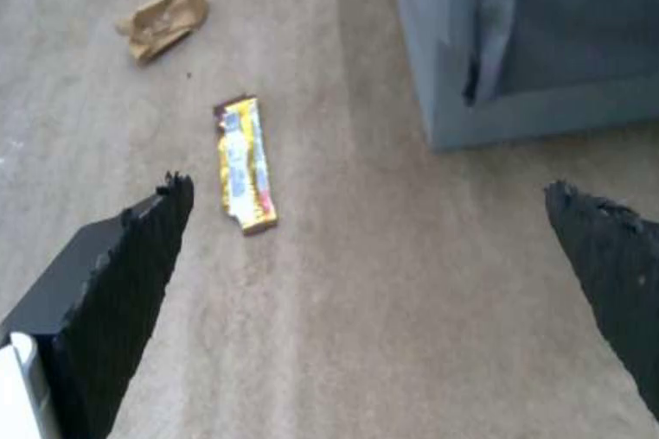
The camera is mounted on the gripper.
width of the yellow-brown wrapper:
0.078 m
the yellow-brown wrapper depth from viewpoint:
0.674 m
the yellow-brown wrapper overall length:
0.209 m
